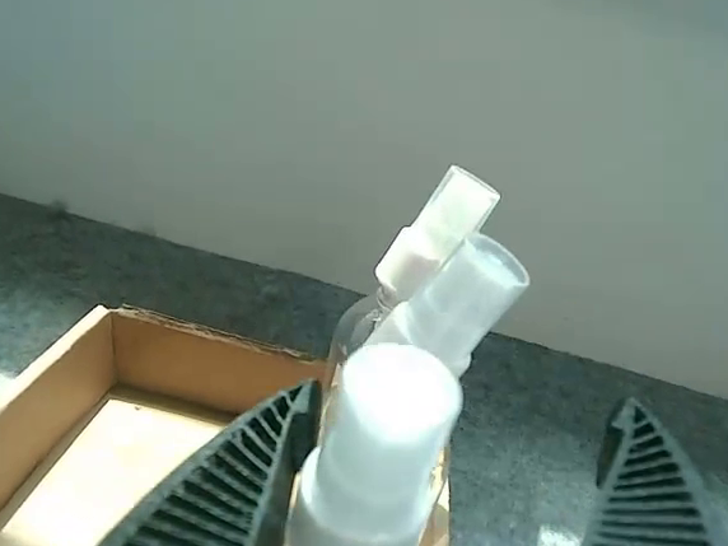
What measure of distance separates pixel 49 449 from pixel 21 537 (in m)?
0.04

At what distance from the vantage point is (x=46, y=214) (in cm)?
38.2

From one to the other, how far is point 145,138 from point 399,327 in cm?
28.6

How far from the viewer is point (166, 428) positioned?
0.807 feet

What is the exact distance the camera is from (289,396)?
0.366 feet

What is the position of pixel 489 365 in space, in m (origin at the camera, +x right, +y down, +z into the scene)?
(0.076, 0.056, 0.346)

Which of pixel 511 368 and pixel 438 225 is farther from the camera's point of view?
pixel 511 368

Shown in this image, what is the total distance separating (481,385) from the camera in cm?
32.8

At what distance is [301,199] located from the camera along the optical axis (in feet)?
1.19

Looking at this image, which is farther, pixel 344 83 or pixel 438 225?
pixel 344 83

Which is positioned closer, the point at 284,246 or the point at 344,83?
the point at 344,83

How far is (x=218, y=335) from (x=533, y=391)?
0.616 feet

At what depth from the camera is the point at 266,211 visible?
37.0cm

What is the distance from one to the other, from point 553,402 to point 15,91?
37.6 centimetres

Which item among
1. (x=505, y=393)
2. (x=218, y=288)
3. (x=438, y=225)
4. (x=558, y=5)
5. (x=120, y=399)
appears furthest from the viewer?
(x=218, y=288)

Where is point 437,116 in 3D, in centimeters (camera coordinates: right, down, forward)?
(4.2, -8.9, 32.7)

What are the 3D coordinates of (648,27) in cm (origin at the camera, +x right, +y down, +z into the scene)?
(14.3, -12.4, 29.0)

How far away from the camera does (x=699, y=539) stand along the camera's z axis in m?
0.08

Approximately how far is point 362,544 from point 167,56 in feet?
1.05

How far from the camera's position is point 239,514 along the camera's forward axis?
0.09 m

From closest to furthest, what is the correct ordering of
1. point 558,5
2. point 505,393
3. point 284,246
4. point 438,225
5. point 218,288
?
point 438,225, point 558,5, point 505,393, point 218,288, point 284,246

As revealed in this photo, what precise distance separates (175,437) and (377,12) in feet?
0.77

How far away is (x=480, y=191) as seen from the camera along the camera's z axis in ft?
0.56
